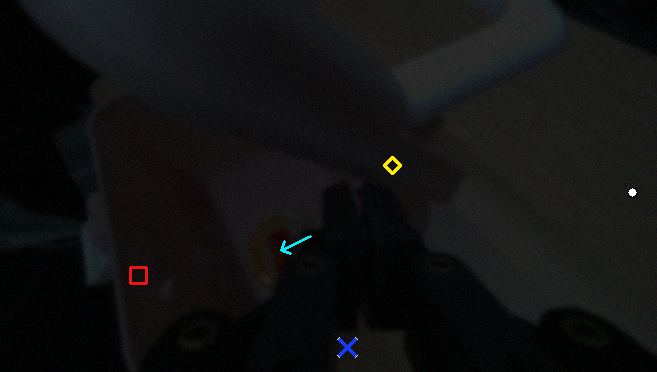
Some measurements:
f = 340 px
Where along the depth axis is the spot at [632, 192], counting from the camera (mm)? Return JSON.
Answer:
{"estimate_mm": 292}
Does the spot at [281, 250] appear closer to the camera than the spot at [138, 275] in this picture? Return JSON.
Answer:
{"estimate": false}
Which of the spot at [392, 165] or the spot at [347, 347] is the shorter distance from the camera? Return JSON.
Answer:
{"estimate": "spot at [392, 165]"}
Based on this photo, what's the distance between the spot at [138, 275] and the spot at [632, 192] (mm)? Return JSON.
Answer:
{"estimate_mm": 388}
